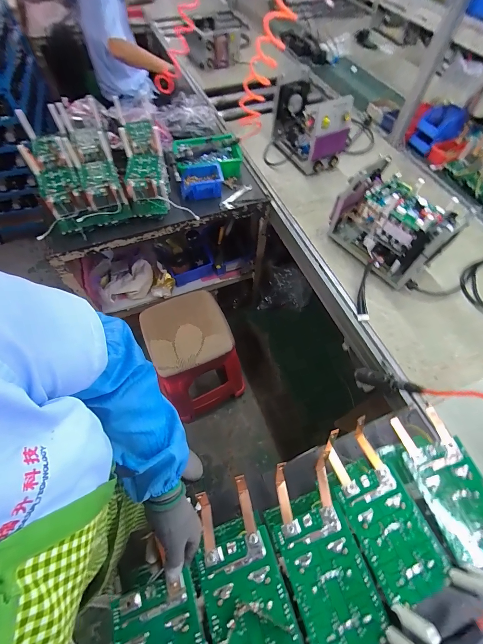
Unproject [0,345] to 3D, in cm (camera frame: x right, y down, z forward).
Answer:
(-14.7, 1.4, 17.2)

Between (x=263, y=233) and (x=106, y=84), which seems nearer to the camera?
(x=263, y=233)

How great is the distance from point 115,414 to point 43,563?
16.5 centimetres

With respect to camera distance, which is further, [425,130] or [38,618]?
[425,130]

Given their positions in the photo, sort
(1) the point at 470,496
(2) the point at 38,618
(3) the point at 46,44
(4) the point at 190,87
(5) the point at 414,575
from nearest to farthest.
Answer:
(2) the point at 38,618, (5) the point at 414,575, (1) the point at 470,496, (4) the point at 190,87, (3) the point at 46,44

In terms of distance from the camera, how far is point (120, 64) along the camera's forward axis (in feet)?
4.551

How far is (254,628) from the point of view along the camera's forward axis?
385 mm

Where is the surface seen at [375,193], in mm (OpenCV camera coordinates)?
(359, -346, 765)

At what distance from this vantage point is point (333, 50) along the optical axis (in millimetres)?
1464

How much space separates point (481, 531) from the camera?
44.6 centimetres

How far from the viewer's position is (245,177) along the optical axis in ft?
3.446

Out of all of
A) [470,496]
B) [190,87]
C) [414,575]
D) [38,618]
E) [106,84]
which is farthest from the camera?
[106,84]

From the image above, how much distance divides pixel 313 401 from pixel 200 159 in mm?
1100

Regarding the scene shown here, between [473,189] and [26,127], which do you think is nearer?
[26,127]

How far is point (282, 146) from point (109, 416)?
1.228 meters

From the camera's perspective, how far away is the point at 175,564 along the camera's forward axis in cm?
39.4

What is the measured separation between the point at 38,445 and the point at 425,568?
1.778ft

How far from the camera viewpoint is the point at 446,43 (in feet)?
3.063

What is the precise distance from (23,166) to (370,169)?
5.610ft

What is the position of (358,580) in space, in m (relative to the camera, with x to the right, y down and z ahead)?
(0.169, 0.373, 0.413)

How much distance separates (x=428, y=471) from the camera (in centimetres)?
48.6

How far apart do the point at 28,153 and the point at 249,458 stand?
1.353 m

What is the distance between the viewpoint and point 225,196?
1.023m
